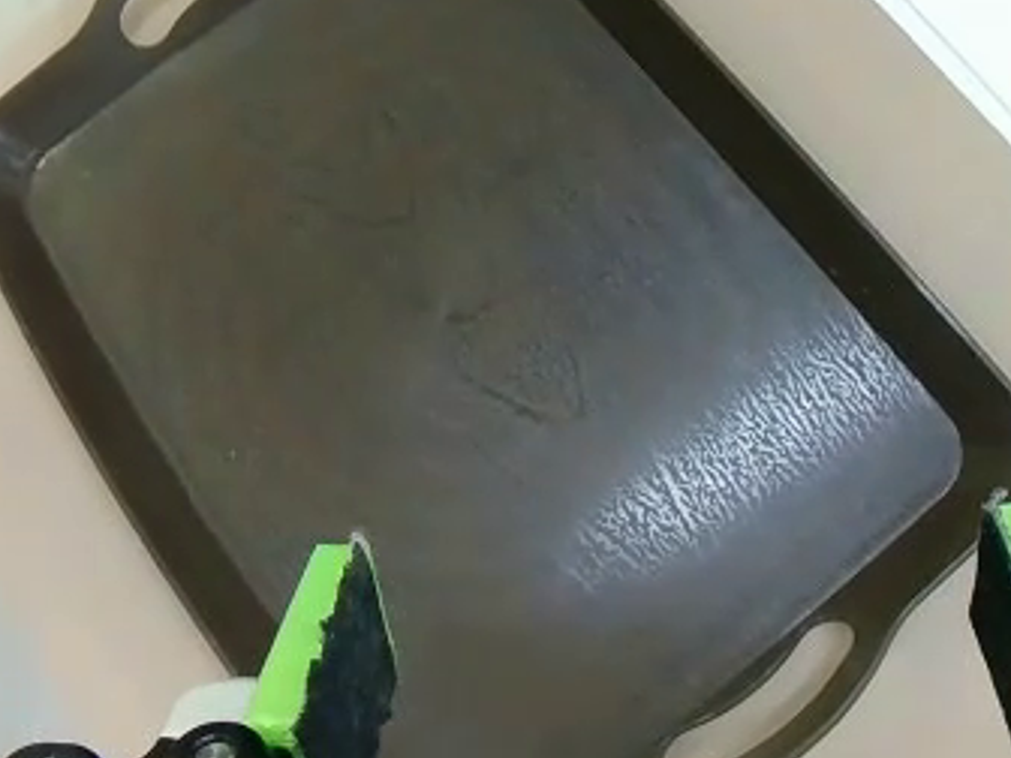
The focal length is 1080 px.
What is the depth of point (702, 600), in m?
0.389
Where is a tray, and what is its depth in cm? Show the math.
Position in the image: (425, 254)
Opposite edges: (185, 600), (750, 100)
Apparent size = √((750 - 185)² + (600 - 100)²) = 754 px
Physical size ≈ 29.3 cm
Distance = focal length · physical size / apparent size = 1080 · 29.3 / 754 = 42.0 cm
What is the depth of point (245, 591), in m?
0.388
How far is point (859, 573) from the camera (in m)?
0.392
